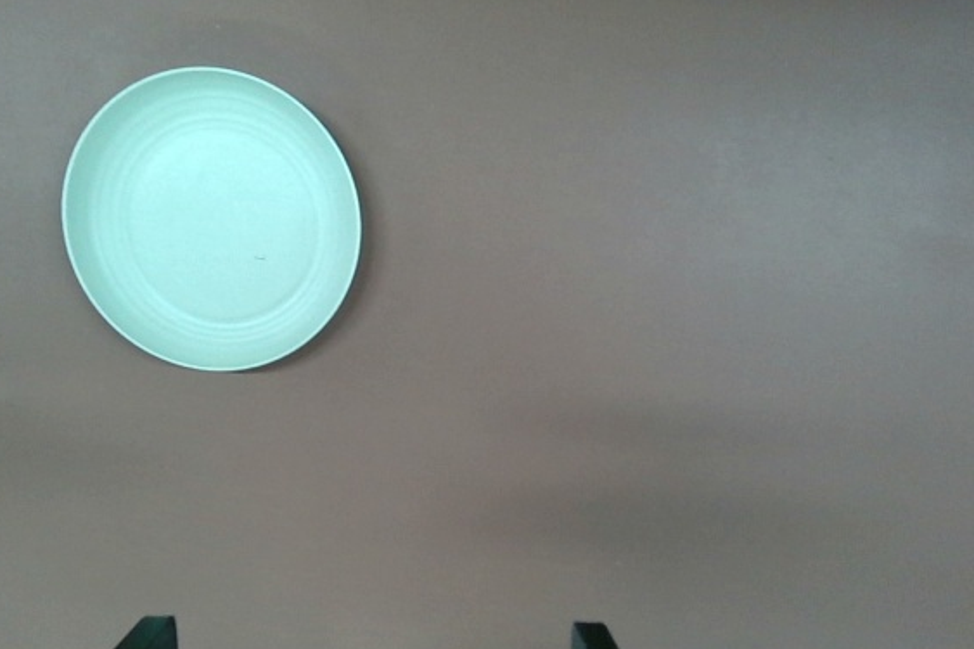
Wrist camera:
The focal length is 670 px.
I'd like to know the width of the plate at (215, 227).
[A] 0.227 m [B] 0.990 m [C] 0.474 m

A

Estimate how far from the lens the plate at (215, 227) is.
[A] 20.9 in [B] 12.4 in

A

